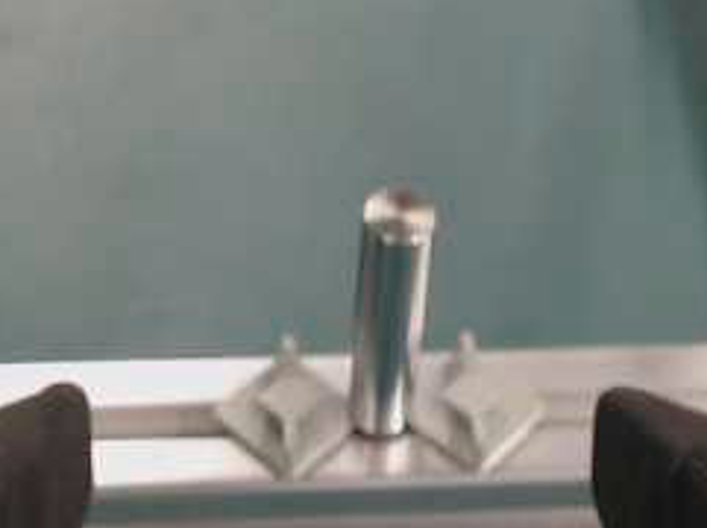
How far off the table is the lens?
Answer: about 29 cm
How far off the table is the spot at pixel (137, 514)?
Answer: about 2 cm
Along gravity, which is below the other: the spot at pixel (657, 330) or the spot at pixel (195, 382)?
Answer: the spot at pixel (657, 330)
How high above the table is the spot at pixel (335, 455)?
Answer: about 3 cm
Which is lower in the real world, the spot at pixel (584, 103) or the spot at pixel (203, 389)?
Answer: the spot at pixel (584, 103)
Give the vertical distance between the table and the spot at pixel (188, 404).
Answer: about 3 cm
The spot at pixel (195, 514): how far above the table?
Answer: about 2 cm
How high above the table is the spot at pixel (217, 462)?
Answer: about 3 cm
